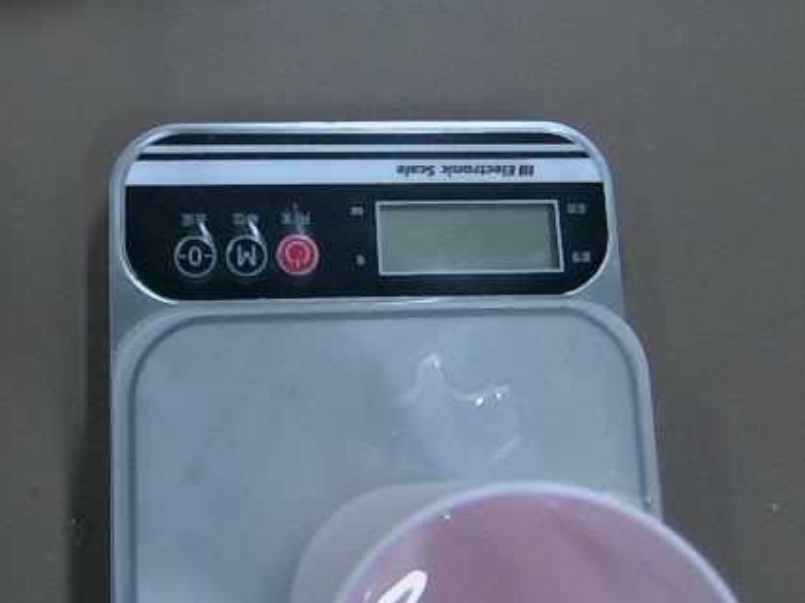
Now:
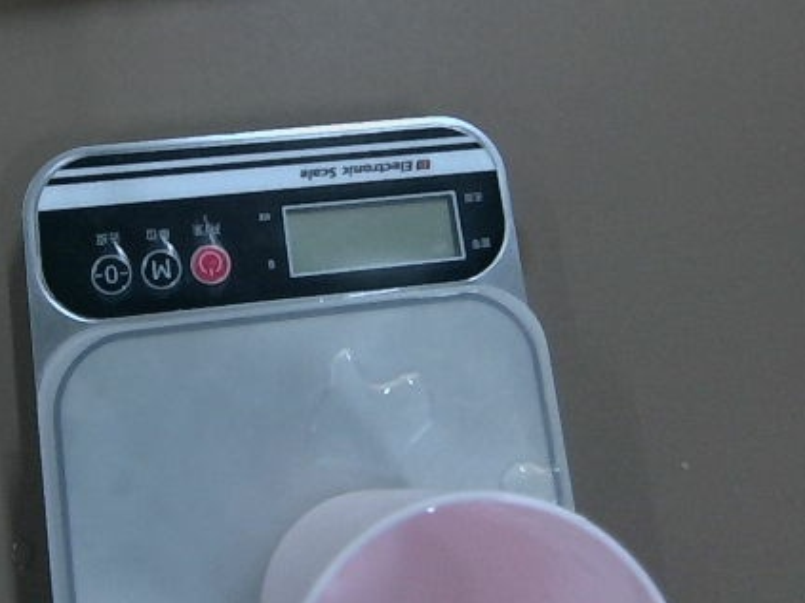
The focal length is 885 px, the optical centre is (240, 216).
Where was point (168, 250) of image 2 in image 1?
[255, 236]
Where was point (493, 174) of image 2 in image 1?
[599, 185]
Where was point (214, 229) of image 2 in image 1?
[303, 219]
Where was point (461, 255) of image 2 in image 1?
[559, 268]
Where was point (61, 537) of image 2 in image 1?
[127, 521]
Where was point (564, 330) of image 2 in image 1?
[658, 355]
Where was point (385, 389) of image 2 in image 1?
[473, 399]
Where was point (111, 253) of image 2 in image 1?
[196, 235]
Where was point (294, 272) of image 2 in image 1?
[383, 270]
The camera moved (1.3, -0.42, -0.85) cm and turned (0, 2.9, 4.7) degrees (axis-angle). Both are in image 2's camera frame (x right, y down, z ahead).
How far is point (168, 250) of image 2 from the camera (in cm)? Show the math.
In image 1: (255, 236)
Lens distortion: small
Without the rotation = (255, 236) rotated by (0, -2.9, -4.7) degrees = (212, 237)
Disparity in x = 212 - 168 = 44 px
Pixels from centre = 212 - 240 = -28 px
Depth = (focal length · move right - pixels from centre · move ahead) / disparity = (885 · 1.3 - (-28) · (-0.85)) / 44 = (1150.5 - 23.8) / 44 = 1126.7 / 44 = 25.6 cm
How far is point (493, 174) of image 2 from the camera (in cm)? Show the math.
In image 1: (599, 185)
Lens distortion: small
Without the rotation = (599, 185) rotated by (0, -2.9, -4.7) degrees = (544, 159)
Disparity in x = 544 - 493 = 51 px
Pixels from centre = 544 - 240 = 304 px
Depth = (focal length · move right - pixels from centre · move ahead) / disparity = (885 · 1.3 - 304 · (-0.85)) / 51 = (1150.5 - (-258.4)) / 51 = 1408.9 / 51 = 27.6 cm
